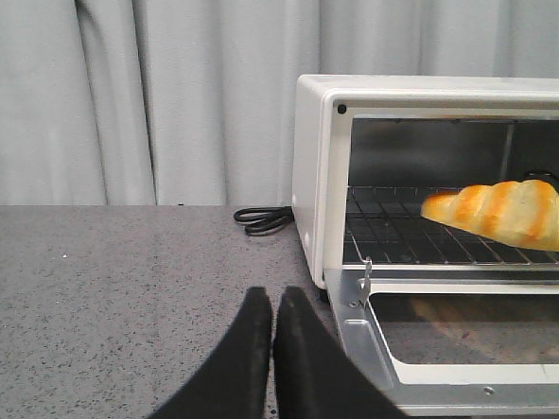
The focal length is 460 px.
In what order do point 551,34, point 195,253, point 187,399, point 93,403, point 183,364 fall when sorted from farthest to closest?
point 551,34
point 195,253
point 183,364
point 93,403
point 187,399

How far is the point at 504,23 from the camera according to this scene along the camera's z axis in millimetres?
643

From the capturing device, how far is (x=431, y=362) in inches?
14.78

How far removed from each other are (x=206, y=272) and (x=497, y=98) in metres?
0.325

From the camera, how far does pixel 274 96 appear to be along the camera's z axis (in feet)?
2.216

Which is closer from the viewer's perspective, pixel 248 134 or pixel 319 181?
pixel 319 181

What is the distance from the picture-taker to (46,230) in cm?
60.4

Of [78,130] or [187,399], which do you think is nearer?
[187,399]

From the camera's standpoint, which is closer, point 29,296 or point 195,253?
point 29,296

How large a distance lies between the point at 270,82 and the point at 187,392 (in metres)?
0.636

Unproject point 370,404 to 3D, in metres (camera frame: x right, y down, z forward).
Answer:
(0.013, 0.028, 0.068)

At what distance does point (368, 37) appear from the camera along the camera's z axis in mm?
653

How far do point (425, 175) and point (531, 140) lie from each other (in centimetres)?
12.3

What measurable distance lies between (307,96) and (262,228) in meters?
0.206

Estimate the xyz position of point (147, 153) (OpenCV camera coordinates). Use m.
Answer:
(-0.193, -0.081, 0.675)

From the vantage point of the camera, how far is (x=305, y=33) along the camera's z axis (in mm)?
631

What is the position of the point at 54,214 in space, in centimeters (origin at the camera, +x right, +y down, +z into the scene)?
(-31.4, 0.6, 65.4)

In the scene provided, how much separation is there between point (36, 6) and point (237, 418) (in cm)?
68.6

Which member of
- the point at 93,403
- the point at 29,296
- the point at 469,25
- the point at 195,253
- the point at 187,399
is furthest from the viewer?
the point at 469,25

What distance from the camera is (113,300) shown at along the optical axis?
45.0 centimetres

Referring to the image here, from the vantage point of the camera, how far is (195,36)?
0.624 m

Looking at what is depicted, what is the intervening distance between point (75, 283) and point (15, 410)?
0.172 meters

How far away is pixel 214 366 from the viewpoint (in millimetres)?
78
